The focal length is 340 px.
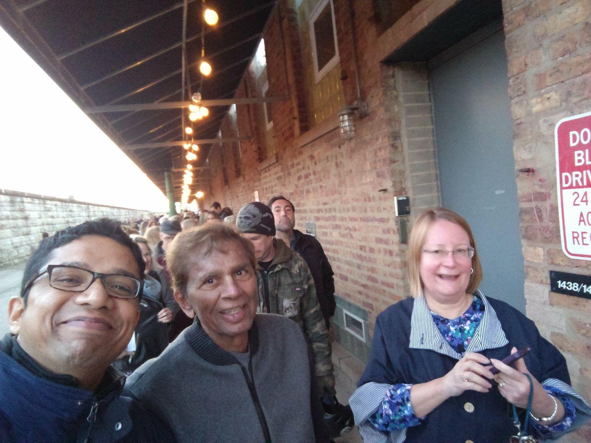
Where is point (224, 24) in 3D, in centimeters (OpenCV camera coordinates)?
(-124, -345, 594)

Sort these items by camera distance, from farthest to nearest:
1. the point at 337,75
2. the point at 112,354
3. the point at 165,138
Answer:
the point at 165,138, the point at 337,75, the point at 112,354

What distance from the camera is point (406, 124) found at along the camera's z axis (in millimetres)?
3217

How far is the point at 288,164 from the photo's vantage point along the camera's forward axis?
6.06m

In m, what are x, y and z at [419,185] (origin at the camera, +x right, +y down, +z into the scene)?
(1.20, -0.34, 3.28)

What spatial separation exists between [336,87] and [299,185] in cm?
179

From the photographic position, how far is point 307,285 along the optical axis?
2.45m

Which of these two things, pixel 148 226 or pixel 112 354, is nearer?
pixel 112 354

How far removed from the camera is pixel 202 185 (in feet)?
75.6

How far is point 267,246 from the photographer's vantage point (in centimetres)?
246

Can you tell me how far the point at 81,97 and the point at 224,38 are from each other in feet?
9.47

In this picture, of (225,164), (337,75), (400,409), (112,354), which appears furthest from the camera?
(225,164)

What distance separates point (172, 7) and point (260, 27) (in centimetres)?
271

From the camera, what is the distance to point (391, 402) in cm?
139

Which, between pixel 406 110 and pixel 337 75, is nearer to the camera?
pixel 406 110

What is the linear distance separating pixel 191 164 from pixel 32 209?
6.88m

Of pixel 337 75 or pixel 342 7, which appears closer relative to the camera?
pixel 342 7

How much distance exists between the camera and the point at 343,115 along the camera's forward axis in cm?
365

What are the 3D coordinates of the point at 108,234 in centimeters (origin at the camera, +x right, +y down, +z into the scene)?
(-59, 4, 106)

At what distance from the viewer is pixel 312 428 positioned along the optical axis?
4.82 feet

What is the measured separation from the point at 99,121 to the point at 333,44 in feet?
15.6

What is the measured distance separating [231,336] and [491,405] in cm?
108

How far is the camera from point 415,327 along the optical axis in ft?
4.94
